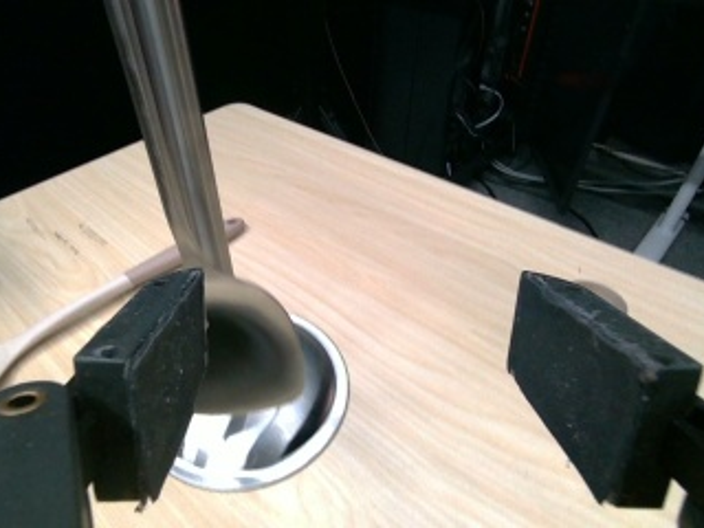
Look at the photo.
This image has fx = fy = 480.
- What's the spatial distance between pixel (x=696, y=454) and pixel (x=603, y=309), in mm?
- Approximately 25mm.
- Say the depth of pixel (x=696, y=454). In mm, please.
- Approximately 65mm.
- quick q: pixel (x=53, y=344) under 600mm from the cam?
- Yes.
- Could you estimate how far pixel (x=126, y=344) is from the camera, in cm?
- Approximately 6.3cm.
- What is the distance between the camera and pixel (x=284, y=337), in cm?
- Approximately 21.3cm.
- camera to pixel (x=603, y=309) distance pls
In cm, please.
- Approximately 8.3cm.
